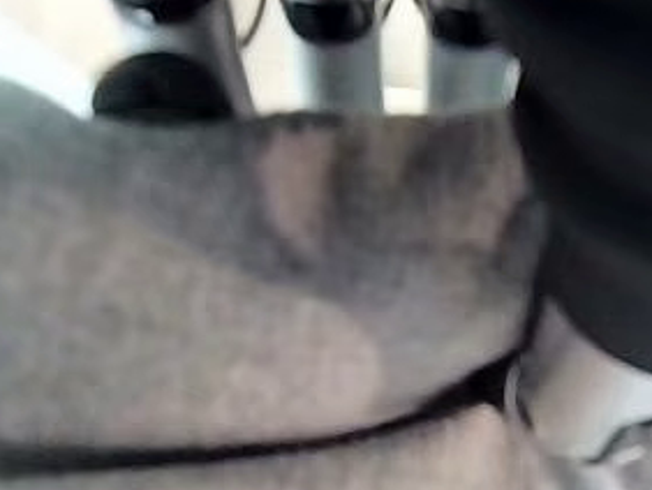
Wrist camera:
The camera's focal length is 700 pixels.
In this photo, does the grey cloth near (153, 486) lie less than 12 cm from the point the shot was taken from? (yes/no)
yes
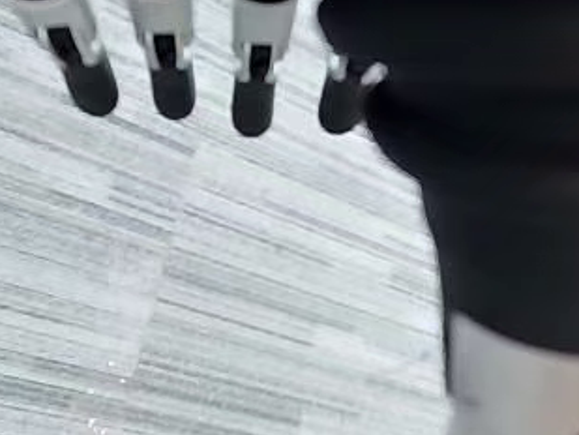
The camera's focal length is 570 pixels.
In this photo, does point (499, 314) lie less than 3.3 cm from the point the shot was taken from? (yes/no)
no
